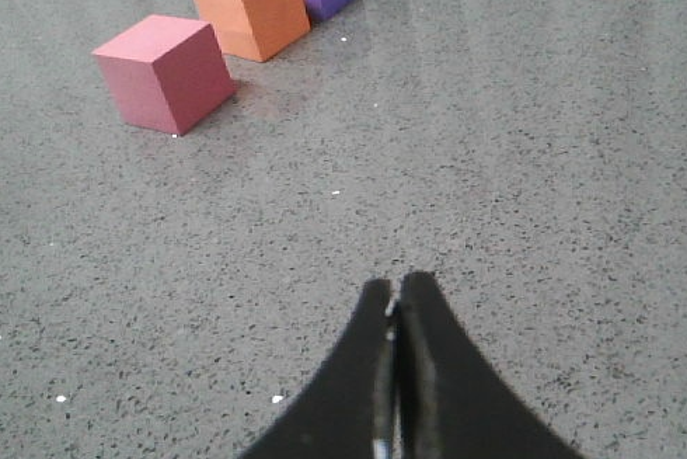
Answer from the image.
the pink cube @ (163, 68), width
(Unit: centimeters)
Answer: Something like 8.1 centimeters.
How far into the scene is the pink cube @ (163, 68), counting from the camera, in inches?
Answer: It's roughly 18.0 inches from the lens.
